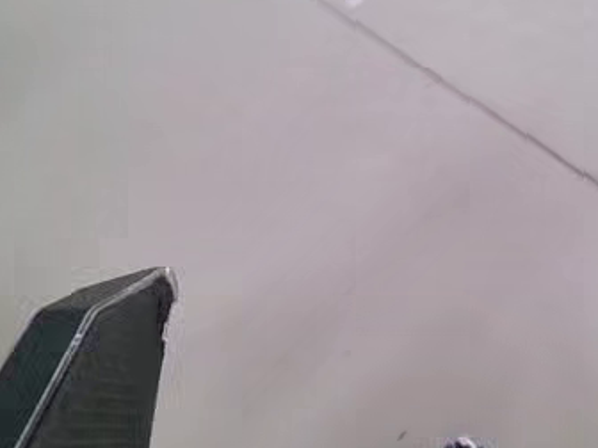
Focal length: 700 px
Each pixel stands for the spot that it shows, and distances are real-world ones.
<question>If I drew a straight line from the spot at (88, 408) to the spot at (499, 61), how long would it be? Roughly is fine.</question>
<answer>~21 centimetres</answer>
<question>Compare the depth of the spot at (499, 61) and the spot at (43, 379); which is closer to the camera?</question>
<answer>the spot at (43, 379)</answer>
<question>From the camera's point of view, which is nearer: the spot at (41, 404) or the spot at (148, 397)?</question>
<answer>the spot at (41, 404)</answer>
